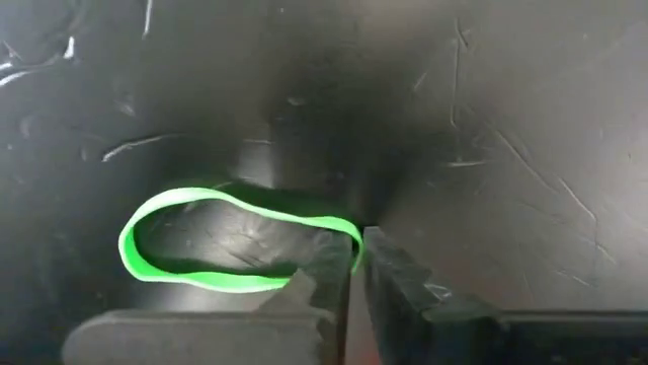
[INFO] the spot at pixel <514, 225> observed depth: 11 cm
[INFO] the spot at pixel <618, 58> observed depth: 8 cm
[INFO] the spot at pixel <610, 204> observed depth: 10 cm
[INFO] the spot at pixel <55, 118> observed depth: 9 cm
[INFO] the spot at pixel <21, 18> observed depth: 8 cm
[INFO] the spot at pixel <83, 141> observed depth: 9 cm
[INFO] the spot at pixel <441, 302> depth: 6 cm
